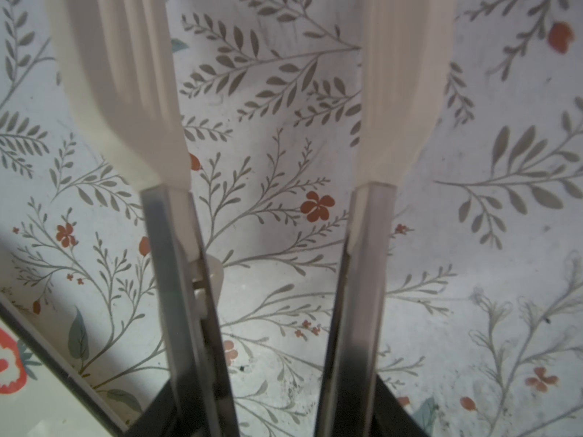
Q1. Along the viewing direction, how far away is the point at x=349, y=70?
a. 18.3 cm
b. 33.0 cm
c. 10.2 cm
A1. c

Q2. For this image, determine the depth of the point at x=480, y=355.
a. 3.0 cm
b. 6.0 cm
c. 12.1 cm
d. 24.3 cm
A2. c

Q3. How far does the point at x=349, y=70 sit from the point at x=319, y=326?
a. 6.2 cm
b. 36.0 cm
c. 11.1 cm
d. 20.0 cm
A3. c

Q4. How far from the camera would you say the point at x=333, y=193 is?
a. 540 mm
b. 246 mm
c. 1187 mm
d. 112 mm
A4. d

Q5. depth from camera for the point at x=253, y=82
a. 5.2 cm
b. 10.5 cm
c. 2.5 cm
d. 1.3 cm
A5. b

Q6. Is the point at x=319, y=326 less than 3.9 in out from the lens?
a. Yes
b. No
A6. b

